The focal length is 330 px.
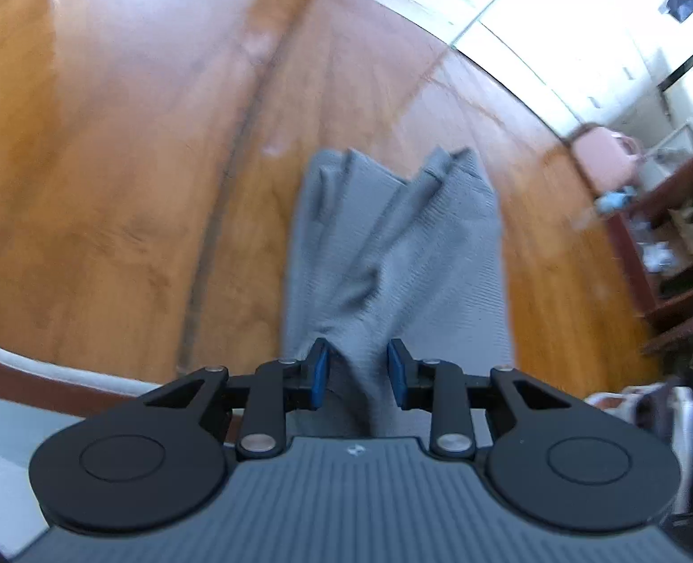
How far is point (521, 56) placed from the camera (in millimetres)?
819

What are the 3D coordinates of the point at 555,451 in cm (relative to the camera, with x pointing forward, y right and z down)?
(5.4, 4.4, 3.6)

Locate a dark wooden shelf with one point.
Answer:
[654, 261]

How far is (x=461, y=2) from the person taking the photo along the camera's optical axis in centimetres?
67.8

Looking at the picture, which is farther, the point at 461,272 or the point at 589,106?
the point at 589,106

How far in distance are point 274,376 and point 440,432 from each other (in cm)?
5.2

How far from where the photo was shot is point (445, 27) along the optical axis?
2.495 ft

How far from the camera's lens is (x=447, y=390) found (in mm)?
88

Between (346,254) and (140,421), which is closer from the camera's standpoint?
(140,421)

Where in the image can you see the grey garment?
[395,243]

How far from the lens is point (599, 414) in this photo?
0.199 feet

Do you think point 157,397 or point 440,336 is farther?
point 440,336

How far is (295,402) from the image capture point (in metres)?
0.100

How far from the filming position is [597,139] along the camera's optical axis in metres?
0.930

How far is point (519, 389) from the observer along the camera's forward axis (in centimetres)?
8.3

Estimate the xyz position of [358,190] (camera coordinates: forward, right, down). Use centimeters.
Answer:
(20.1, 0.7, -5.6)

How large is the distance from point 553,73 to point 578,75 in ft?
0.379

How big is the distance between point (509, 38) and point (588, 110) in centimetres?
49.7

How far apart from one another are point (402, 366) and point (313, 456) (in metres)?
0.058
